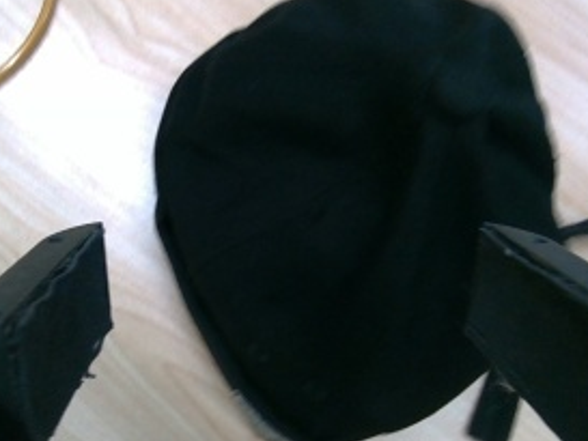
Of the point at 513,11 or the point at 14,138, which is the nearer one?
the point at 14,138

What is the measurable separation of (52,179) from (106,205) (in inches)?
1.15

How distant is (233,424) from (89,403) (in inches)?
2.58

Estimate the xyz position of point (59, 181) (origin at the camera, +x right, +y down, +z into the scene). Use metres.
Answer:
(-0.114, -0.019, 0.217)

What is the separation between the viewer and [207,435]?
0.208 meters

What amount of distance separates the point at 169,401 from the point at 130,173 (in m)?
0.109

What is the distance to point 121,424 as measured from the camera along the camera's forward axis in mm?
202

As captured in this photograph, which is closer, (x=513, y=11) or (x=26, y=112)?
(x=26, y=112)

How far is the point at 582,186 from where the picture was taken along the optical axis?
269 mm

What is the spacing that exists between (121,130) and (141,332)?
100 mm

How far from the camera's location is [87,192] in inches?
8.59

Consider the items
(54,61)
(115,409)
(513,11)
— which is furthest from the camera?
(513,11)

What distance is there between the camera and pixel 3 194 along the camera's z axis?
0.211m

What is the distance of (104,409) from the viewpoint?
0.662 ft

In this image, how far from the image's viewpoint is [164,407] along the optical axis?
20.7 cm

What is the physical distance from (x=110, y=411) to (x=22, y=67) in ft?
0.573

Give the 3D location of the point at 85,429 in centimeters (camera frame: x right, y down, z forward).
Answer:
(-9.3, 9.3, 19.9)

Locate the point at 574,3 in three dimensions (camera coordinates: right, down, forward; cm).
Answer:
(16.9, -13.2, 29.8)

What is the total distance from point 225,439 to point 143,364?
0.165 ft

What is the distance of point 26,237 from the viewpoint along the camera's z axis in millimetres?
209

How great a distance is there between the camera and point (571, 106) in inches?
11.03

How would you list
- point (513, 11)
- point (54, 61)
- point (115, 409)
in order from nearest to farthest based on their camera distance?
point (115, 409) → point (54, 61) → point (513, 11)

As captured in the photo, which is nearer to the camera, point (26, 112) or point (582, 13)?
point (26, 112)
